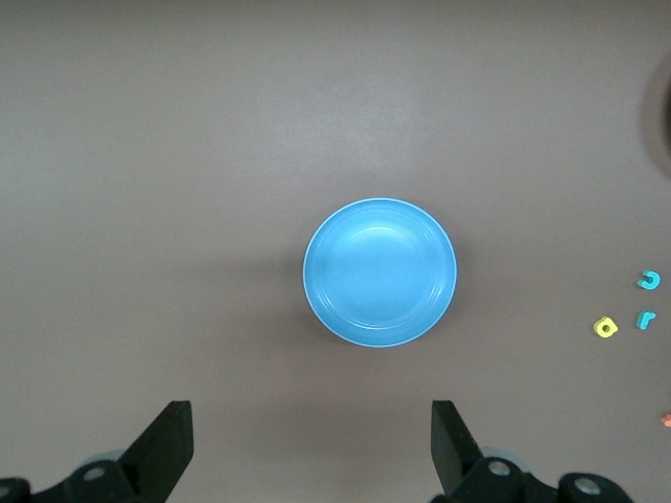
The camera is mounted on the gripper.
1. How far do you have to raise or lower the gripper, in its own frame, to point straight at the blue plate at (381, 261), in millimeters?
up 22
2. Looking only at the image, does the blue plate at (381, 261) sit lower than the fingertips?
no
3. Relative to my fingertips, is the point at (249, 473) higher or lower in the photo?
lower
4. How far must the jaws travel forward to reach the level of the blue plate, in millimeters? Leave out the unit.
381
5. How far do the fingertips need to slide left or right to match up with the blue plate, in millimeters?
right 66
